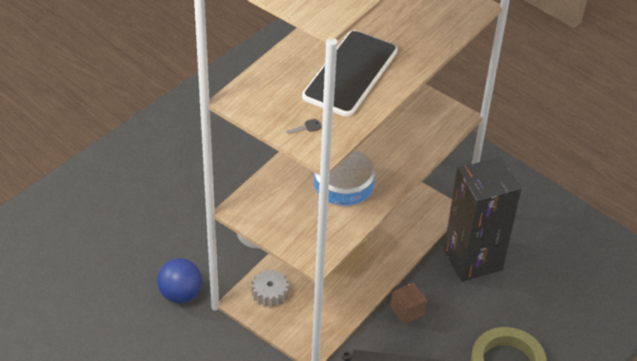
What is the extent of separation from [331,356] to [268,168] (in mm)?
293

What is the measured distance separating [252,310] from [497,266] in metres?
0.386

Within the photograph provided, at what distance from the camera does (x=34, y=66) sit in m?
3.559

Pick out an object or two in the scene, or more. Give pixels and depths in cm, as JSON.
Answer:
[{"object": "gear", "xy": [270, 288], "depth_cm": 187.6}, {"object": "box", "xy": [481, 218], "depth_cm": 182.6}]

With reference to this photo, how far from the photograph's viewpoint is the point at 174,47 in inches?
142.99

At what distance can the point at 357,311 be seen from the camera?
188.1 cm

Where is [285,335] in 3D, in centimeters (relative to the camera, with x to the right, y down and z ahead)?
(-4.8, 22.8, 184.9)

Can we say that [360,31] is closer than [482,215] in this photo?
Yes

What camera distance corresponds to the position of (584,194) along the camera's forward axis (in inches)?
129.86

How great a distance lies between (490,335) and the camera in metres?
1.839

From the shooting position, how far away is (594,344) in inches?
73.36

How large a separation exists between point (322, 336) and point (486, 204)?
1.015ft

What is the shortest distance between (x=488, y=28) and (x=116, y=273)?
2.067m

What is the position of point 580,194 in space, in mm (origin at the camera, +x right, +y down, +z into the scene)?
(689, 37, 3298)

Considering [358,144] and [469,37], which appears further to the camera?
[469,37]

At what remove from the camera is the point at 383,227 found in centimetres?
199.3

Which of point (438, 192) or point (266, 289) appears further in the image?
point (438, 192)

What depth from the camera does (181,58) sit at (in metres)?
3.601
